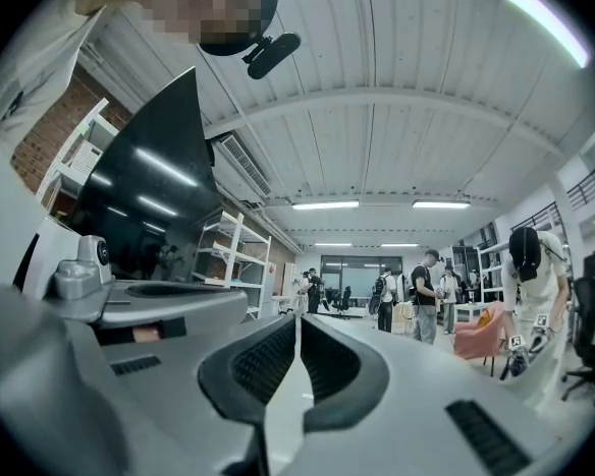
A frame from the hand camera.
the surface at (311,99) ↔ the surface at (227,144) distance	1.1 m.
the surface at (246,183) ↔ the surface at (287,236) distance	2.9 m.
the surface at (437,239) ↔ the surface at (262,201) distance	5.7 m.
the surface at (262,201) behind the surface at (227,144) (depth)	1.5 m.
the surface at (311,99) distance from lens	1.2 m.
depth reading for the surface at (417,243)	4.4 m.
